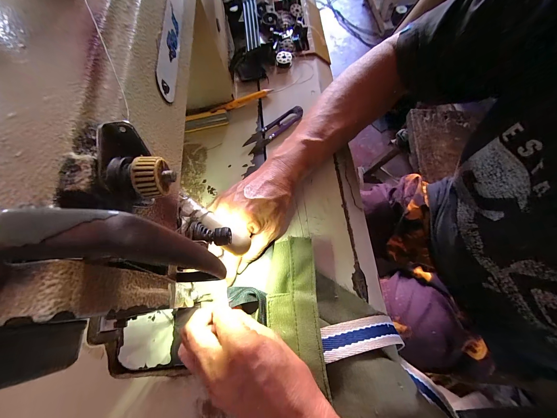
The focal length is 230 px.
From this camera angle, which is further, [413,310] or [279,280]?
[413,310]

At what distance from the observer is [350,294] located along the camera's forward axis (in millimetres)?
260

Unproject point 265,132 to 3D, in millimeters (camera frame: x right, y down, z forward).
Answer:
(-19, -110, 338)

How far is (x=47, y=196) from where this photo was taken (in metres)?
0.07

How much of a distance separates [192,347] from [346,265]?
0.18m

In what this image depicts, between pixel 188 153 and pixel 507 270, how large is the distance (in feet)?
1.33

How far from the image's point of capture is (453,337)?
0.34 meters

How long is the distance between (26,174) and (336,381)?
0.26 m

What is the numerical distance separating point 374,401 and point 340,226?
0.17 meters

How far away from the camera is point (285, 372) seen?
6.91 inches

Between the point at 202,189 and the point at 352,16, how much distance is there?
199.1cm

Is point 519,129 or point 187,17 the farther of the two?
point 519,129

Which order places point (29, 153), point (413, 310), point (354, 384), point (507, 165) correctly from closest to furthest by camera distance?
point (29, 153) → point (354, 384) → point (507, 165) → point (413, 310)

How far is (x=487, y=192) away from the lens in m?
0.27

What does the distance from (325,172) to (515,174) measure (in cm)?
19.8

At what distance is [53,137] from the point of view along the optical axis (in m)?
0.08

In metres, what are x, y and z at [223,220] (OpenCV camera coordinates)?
(-0.055, 0.011, 0.235)

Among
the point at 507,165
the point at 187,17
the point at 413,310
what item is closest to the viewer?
the point at 187,17

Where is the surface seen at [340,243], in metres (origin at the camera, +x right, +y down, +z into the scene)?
(0.075, 0.042, 0.284)

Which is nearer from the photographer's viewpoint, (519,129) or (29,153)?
(29,153)

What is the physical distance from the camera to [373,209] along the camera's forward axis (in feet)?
1.50

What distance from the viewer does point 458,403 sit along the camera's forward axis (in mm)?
591

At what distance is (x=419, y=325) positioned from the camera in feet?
1.14
